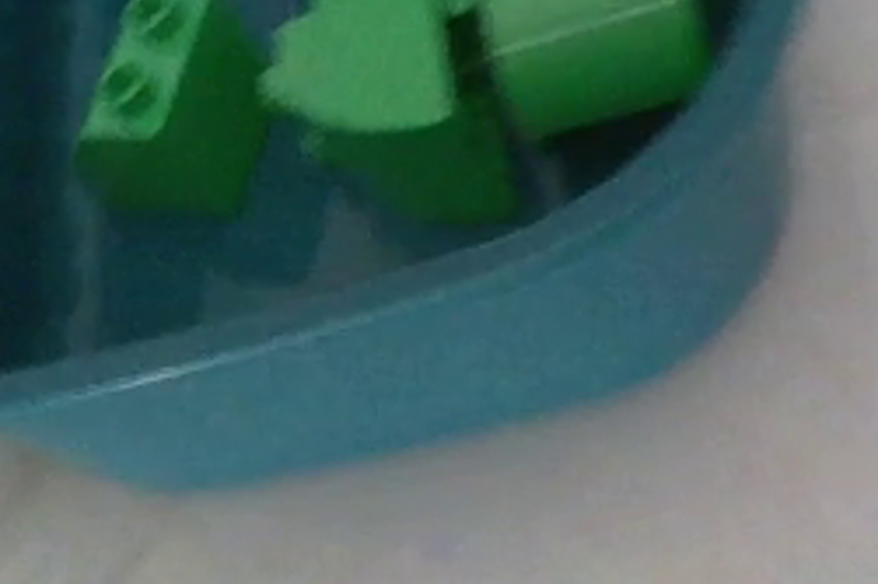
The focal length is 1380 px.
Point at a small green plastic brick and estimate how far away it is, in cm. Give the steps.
Position in the image: (173, 138)
Opposite edges: (102, 77), (265, 131)
Size in pixels = √((265 - 102)² + (131 - 77)²) = 172 px
Actual size ≈ 3.2 cm
Depth = focal length × actual size / size in pixels = 1380 × 3.2 / 172 = 25.7 cm
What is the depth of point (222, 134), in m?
0.254
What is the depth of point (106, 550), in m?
0.244
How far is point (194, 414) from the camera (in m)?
0.191
